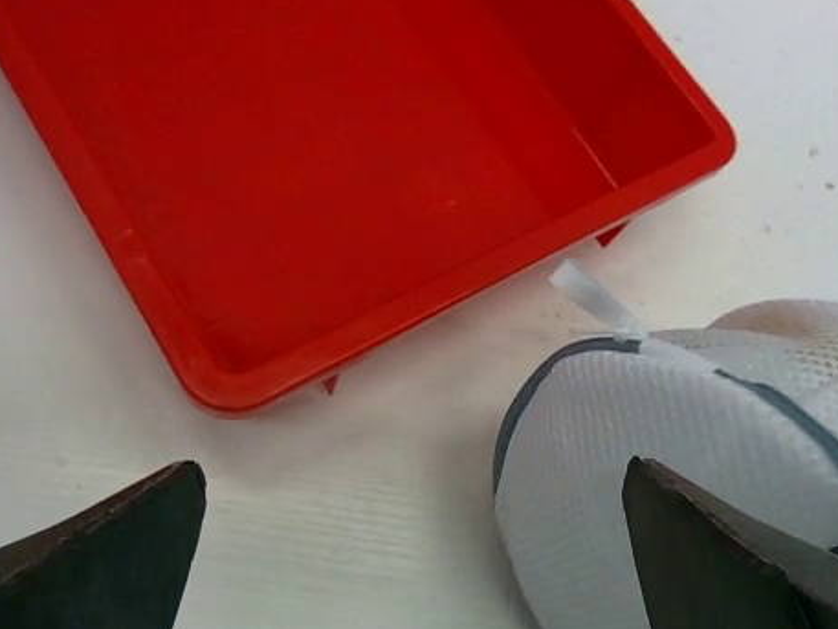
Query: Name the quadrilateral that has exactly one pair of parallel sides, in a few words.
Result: A trapezoid (or trapezium)
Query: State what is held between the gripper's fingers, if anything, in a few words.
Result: Nothing between the fingers
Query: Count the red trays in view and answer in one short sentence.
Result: There is one red tray.
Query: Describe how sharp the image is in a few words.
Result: Slightly soft and grainy
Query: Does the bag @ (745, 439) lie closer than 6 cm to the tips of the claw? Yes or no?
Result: No.
